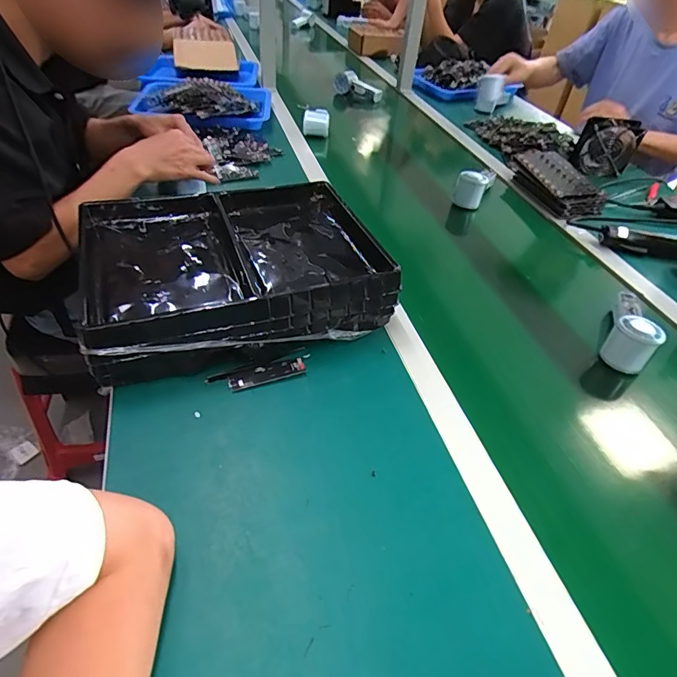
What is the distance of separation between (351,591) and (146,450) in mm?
250

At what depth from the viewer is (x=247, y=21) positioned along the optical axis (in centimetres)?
226.0

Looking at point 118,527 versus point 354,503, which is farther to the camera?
point 354,503

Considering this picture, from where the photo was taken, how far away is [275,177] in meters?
1.006

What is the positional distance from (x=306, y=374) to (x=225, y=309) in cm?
12.5

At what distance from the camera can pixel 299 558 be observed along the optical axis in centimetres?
41.0

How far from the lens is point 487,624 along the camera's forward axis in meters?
0.381

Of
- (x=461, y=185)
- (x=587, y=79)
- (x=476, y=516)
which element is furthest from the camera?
(x=587, y=79)

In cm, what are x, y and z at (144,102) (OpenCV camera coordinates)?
(-50.6, -61.5, 119.9)

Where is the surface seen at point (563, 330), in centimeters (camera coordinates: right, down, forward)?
(83.5, -2.9, 170.7)

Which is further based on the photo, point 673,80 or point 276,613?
point 673,80

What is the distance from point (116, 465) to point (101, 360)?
0.377ft

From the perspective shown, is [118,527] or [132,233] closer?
[118,527]

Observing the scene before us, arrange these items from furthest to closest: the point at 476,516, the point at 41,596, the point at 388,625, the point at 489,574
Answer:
the point at 476,516 → the point at 489,574 → the point at 388,625 → the point at 41,596

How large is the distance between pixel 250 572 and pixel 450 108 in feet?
4.847

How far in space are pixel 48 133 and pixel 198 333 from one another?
46.0 cm

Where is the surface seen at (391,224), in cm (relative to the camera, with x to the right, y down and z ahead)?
(23.4, -50.3, 203.8)

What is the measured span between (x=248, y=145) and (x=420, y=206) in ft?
3.566

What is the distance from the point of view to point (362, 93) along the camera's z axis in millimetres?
1442

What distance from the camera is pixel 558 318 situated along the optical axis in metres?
1.699

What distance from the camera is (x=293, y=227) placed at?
728mm

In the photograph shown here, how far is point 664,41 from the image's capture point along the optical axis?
1140 mm

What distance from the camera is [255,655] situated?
35.4cm
